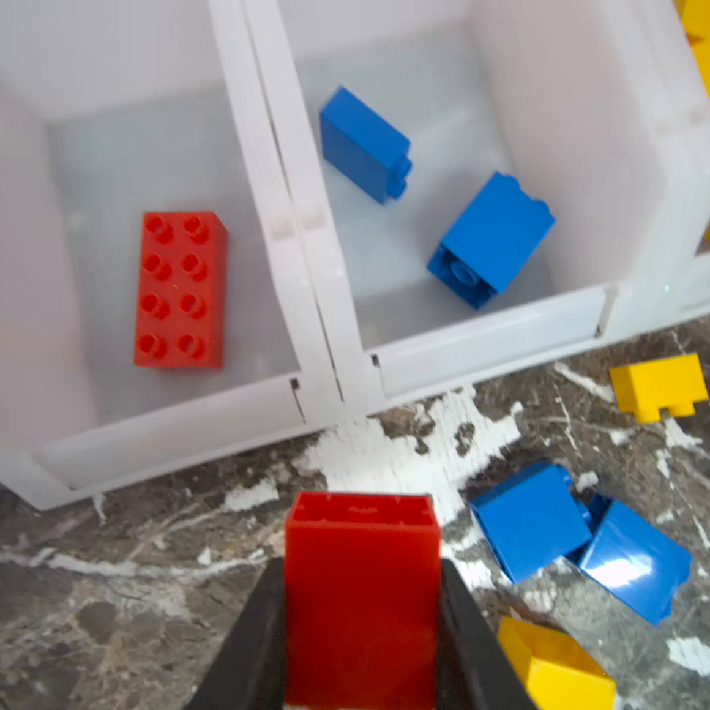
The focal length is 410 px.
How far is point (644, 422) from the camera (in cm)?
18.5
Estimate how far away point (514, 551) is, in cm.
17.1
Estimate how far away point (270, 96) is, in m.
0.125
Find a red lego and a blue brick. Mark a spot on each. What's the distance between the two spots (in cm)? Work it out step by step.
Red lego: at (183, 239), depth: about 18.0 cm
Blue brick: at (363, 144), depth: about 17.1 cm
Gap across the image: about 8.5 cm
Depth gap = 18.0 - 17.1 = 0.9 cm
Straight-line distance = sqrt(gap across the image^2 + depth gap^2) = sqrt(8.5^2 + 0.9^2) = 8.5 cm
